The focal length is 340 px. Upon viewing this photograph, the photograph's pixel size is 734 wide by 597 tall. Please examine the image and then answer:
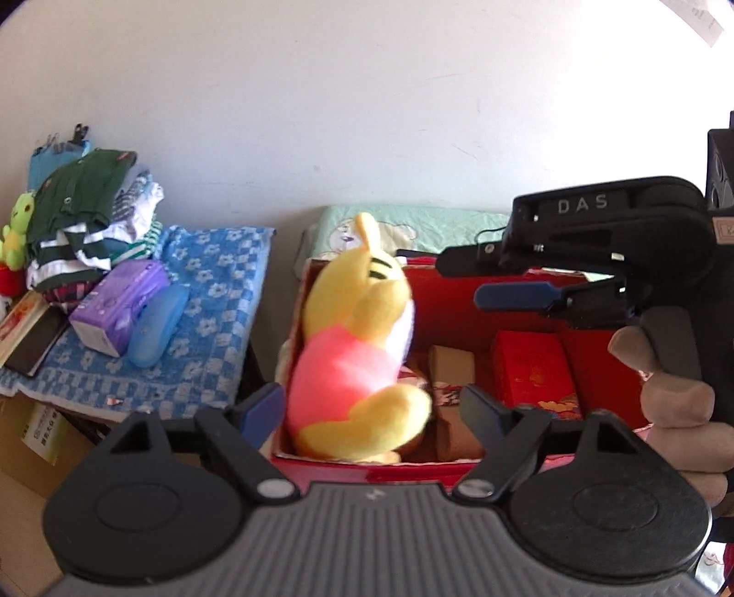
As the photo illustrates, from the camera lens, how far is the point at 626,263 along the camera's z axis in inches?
4.35

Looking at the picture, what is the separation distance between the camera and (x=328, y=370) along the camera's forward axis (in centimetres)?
18.8

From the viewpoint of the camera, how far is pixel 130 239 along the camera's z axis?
0.441m

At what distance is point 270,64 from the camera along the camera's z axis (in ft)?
1.531

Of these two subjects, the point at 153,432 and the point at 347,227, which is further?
the point at 347,227

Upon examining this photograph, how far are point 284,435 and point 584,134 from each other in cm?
74.3

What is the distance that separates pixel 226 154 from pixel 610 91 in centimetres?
79.5

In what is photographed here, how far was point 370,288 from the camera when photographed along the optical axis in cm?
20.6

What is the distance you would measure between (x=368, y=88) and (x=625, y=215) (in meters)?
0.559

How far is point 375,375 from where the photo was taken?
194 millimetres

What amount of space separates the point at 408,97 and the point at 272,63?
0.251m

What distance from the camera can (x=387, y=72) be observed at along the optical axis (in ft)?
1.613

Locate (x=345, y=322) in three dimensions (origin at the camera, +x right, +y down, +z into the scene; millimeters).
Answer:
(-19, 10, 203)

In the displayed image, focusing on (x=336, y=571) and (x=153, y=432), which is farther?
(x=153, y=432)

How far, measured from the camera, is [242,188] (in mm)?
630

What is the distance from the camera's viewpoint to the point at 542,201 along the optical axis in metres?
0.114

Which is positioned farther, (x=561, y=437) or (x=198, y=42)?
(x=198, y=42)

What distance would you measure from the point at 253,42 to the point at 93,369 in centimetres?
58.2

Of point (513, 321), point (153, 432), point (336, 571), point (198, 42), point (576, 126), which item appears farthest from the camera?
point (576, 126)

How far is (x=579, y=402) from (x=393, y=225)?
43.5 cm

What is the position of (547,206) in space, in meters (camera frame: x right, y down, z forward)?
(0.063, -0.036, 0.111)

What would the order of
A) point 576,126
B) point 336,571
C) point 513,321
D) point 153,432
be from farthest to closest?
point 576,126, point 513,321, point 153,432, point 336,571

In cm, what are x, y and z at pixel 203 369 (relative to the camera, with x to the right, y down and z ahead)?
(-21.2, 7.8, 37.3)
